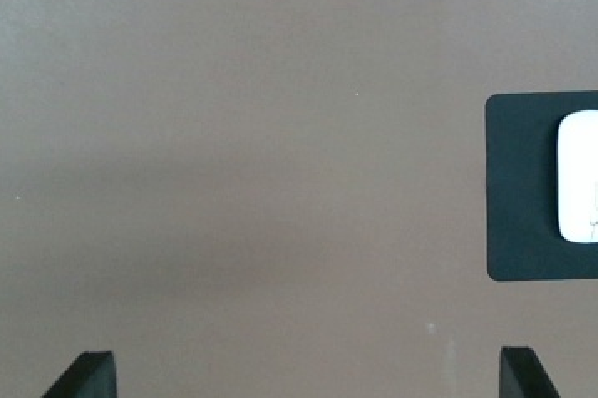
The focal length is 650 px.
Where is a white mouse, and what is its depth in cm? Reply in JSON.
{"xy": [593, 142], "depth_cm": 53.5}
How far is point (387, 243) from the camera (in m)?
0.56
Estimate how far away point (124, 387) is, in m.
0.58
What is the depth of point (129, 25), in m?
0.54
